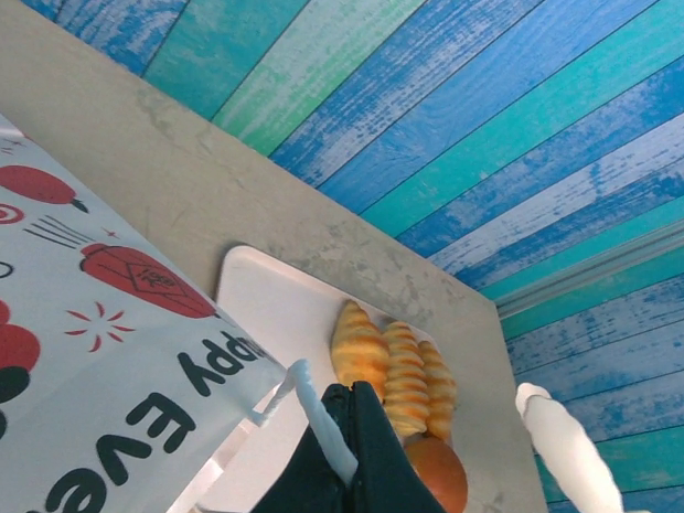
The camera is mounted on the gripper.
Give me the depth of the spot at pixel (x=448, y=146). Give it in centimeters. 63.2 cm
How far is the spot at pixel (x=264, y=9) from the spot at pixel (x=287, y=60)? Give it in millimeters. 62 mm
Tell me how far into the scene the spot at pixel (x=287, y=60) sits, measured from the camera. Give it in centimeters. 51.8 cm
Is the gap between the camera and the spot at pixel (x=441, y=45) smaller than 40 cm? nope
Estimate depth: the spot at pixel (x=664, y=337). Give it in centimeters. 74.3 cm
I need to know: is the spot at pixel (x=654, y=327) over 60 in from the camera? nope
